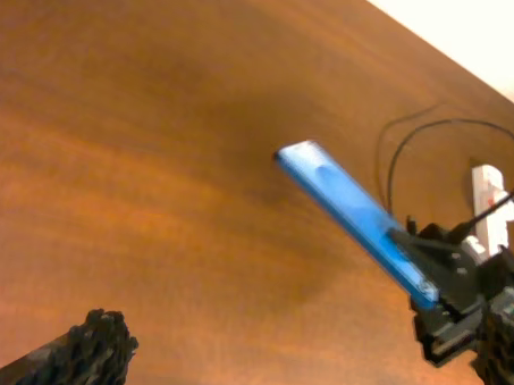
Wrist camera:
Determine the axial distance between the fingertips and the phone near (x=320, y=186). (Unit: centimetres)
19.2
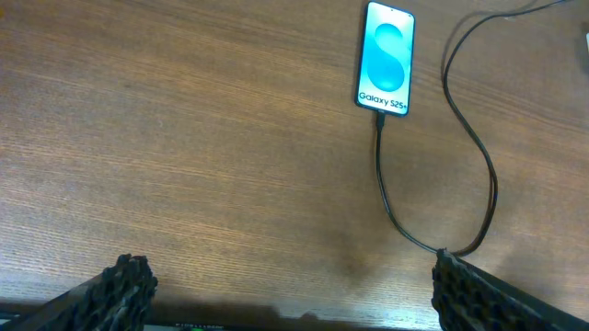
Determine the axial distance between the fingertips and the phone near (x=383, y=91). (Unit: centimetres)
32.6
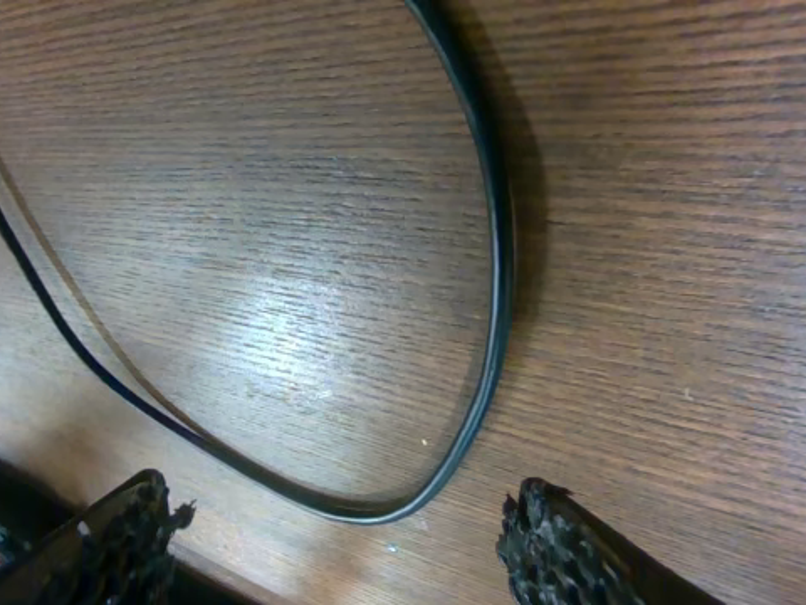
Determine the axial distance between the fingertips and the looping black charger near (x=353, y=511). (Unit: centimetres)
6.2
